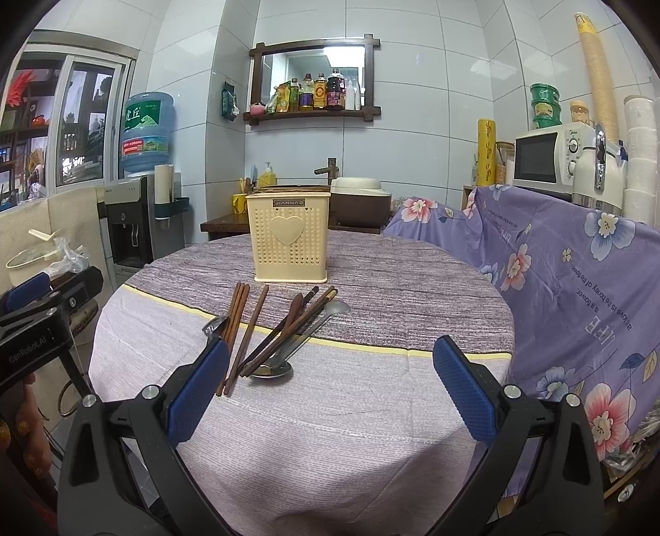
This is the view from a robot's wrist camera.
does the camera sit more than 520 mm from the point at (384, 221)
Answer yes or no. Yes
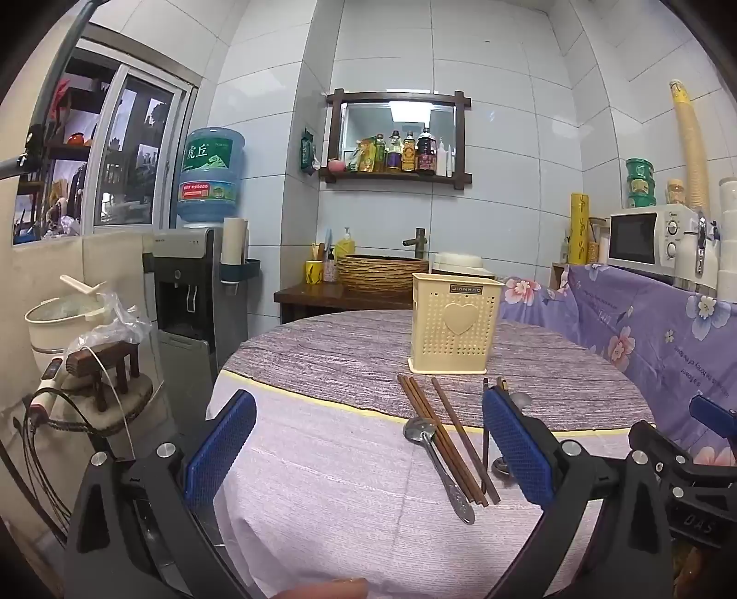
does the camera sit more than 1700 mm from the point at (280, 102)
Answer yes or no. No
